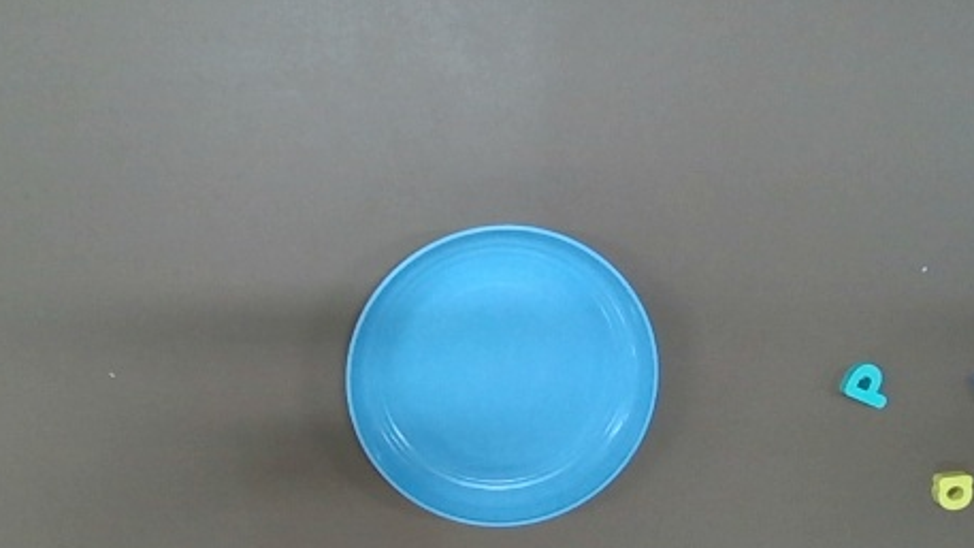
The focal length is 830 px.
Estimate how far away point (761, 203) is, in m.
0.530
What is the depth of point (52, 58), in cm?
50.3
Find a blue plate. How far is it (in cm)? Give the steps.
Position in the image: (506, 357)
Edges: (348, 376), (657, 376)
Span in the image = 657 − 348 = 309 px
Physical span ≈ 19.5 cm
Distance = focal length × physical span ÷ span in the image = 830 × 19.5 ÷ 309 = 52.4 cm
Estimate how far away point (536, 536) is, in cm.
56.5
